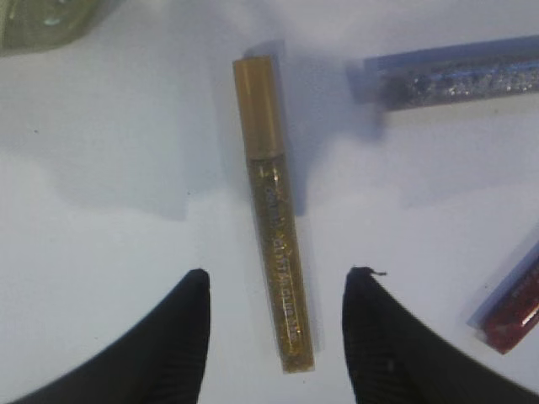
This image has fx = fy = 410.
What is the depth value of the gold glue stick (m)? Roughly 0.150 meters
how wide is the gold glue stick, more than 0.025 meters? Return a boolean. False
